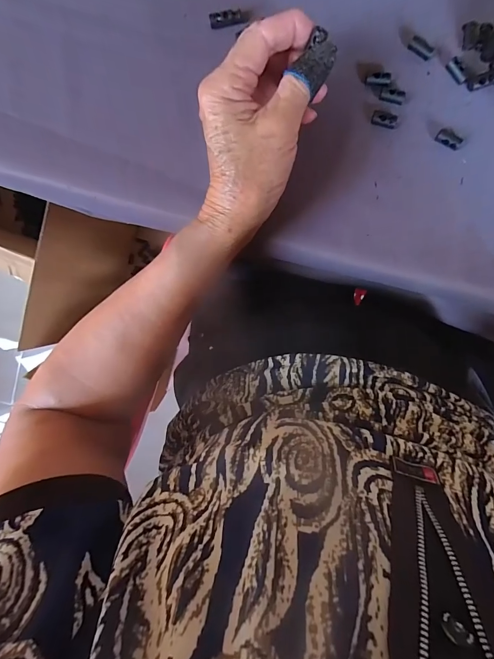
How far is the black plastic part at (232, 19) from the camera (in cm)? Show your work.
Opposite edges: (209, 22), (251, 14)
Physical size: about 3.3 cm
Apparent size = sqrt((251 - 209)^2 + (22 - 14)^2) = 43 px
Focal length: about 340 px
Distance = focal length * physical size / apparent size = 340 * 3.3 / 43 = 26.1 cm
